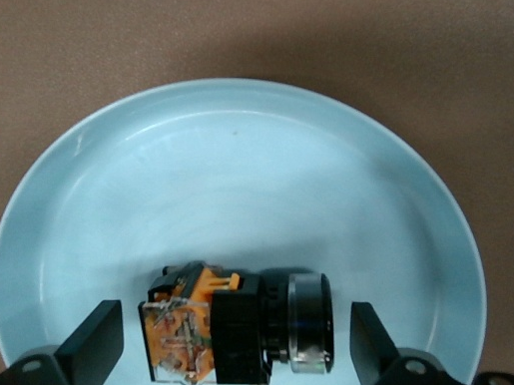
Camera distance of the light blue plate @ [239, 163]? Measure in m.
0.145 m.
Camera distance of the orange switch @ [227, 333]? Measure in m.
0.130 m.
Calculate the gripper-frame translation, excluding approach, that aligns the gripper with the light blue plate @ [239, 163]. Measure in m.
Right 0.002 m, up 0.069 m.
